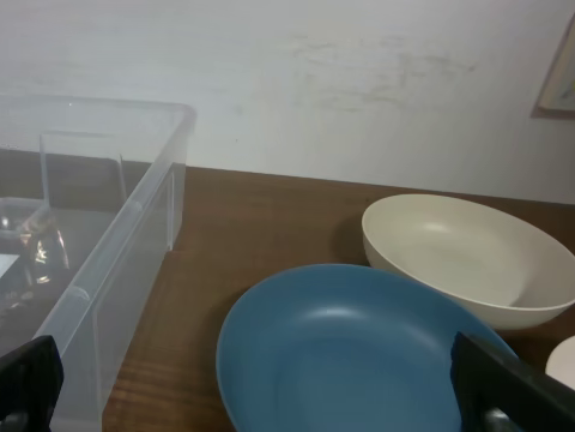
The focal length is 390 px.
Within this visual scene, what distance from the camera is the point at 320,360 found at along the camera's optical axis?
0.310 m

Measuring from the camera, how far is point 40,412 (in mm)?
83

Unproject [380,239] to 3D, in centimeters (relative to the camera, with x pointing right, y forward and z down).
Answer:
(10.4, 45.6, 2.7)

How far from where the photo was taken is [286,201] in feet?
1.797

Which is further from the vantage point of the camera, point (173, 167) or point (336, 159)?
point (336, 159)

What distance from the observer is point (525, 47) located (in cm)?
53.3

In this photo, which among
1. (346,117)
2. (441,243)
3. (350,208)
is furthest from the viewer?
(346,117)

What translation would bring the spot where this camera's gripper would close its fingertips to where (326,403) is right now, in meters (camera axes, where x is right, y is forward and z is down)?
(0.037, 0.183, 0.098)

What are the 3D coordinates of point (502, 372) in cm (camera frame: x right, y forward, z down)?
(4.0, 7.7, 2.9)

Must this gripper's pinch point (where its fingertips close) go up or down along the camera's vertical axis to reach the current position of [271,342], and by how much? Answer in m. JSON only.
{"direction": "down", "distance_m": 0.066}

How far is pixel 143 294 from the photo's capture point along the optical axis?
1.062ft

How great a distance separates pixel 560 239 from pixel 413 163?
8.18 inches

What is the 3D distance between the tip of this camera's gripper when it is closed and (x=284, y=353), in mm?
228

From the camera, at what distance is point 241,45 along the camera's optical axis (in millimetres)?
543

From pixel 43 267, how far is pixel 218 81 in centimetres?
35.2

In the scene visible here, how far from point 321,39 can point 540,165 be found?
370mm

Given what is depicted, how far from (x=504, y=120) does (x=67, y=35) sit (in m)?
0.641

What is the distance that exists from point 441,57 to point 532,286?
31.2 cm

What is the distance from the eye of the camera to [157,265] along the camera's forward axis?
1.196ft

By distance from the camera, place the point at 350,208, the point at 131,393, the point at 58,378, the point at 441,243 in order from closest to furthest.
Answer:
the point at 58,378
the point at 131,393
the point at 441,243
the point at 350,208

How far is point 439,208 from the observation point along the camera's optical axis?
1.647 ft

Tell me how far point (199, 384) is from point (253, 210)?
0.885 ft

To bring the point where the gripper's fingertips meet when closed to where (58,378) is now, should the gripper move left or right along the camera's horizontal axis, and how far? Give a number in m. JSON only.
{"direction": "left", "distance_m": 0.047}

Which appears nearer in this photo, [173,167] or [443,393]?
[443,393]

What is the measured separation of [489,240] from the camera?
0.479m

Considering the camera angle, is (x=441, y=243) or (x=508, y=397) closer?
(x=508, y=397)

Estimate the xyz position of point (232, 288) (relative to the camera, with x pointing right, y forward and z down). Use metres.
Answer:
(-0.053, 0.374, 0.070)
